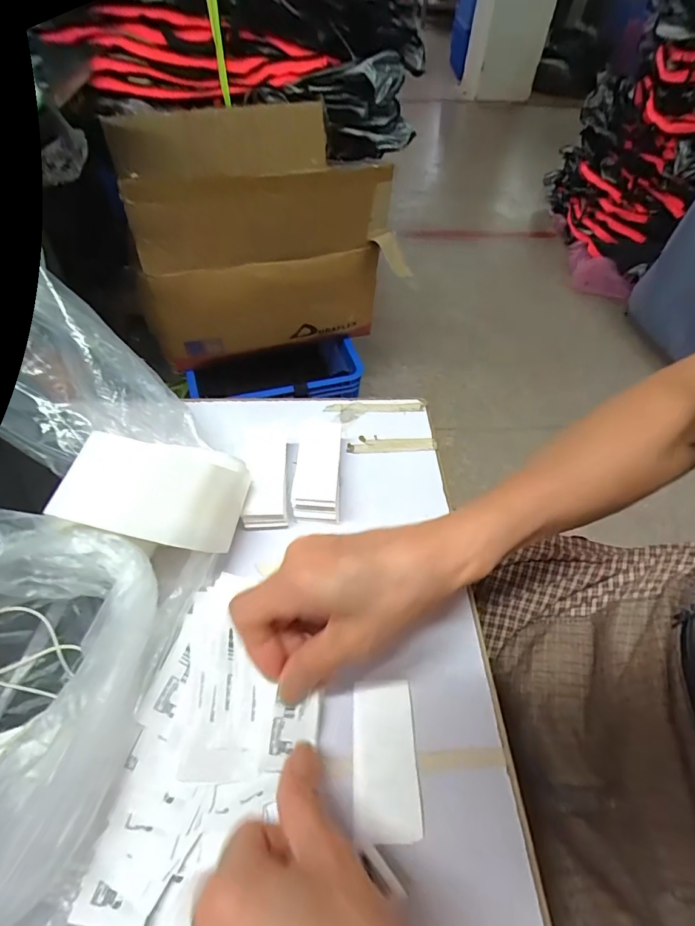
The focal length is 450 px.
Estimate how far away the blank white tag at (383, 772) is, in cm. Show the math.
Edge pixels: (376, 683), (391, 844)
Actual size ≈ 9.0 cm
Size in the image = √((391 - 376)² + (844 - 683)²) = 162 px
Depth = focal length · actual size / size in the image = 450 · 9.0 / 162 = 25.0 cm
